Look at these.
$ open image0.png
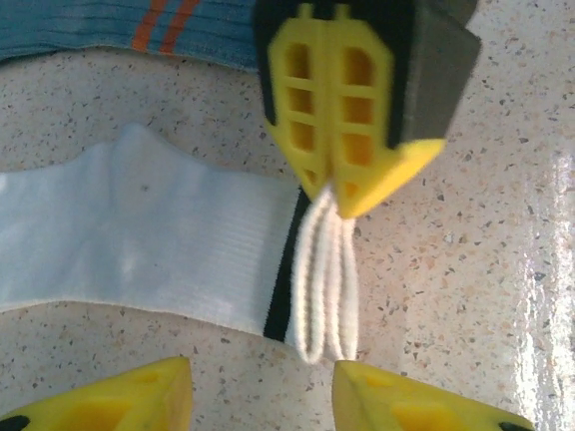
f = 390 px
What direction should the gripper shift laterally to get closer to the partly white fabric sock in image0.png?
left
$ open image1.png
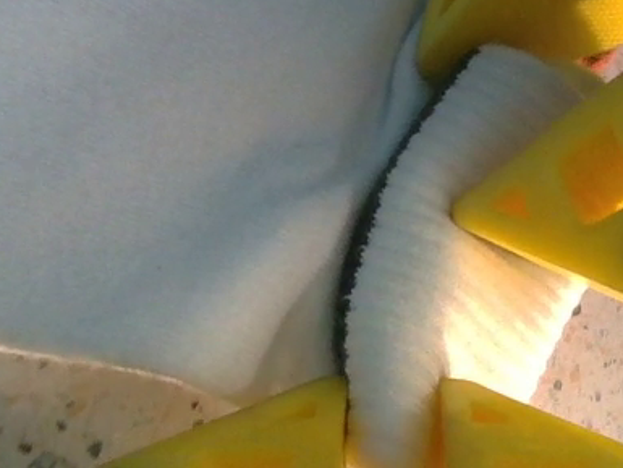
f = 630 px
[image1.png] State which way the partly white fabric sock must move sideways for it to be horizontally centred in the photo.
left
